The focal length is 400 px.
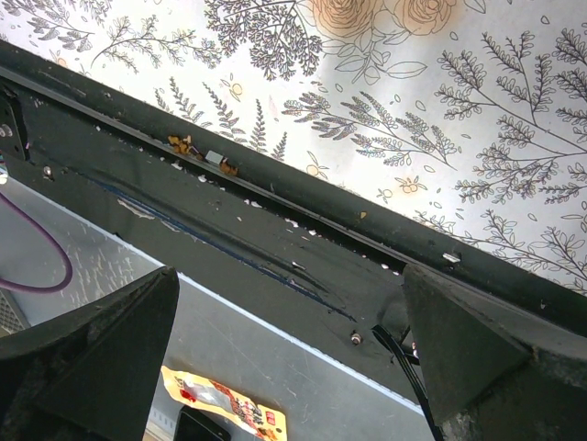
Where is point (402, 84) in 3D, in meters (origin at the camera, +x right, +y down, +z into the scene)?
(0.059, -0.073, 0.215)

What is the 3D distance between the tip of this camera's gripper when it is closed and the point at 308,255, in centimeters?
15.8

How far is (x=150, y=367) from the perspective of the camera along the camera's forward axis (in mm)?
120

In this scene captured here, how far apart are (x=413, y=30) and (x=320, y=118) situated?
0.236ft

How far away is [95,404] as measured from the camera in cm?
8.8

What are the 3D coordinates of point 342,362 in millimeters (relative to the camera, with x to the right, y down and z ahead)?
(43, 124, 344)

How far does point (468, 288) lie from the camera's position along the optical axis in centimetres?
27.7

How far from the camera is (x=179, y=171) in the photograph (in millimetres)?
326

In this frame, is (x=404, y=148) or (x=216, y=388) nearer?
(x=404, y=148)

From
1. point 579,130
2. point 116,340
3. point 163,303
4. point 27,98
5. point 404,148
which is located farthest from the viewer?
point 27,98

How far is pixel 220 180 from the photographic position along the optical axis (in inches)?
12.62

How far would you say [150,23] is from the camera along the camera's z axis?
270 millimetres

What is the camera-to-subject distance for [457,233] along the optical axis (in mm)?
242

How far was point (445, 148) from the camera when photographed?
0.221 meters

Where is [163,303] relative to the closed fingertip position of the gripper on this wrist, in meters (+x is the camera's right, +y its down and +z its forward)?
(-0.042, 0.008, -0.016)

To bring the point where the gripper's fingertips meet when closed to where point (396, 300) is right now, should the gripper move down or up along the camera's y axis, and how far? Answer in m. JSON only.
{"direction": "down", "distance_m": 0.038}

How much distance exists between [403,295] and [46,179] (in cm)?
38.0

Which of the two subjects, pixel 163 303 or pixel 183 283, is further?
pixel 183 283

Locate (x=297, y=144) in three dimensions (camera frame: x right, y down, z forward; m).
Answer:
(0.003, -0.050, 0.263)

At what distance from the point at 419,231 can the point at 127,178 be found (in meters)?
0.261

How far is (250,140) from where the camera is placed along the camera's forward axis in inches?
10.98

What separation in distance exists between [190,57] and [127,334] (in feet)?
0.716

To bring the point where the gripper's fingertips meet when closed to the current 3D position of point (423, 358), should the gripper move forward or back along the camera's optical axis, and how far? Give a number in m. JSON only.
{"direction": "back", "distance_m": 0.022}

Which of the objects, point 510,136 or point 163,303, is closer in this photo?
point 163,303

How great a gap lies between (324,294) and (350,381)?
0.098 metres

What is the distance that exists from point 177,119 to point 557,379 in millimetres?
312

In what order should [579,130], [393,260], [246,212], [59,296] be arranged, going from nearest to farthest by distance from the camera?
[579,130], [393,260], [246,212], [59,296]
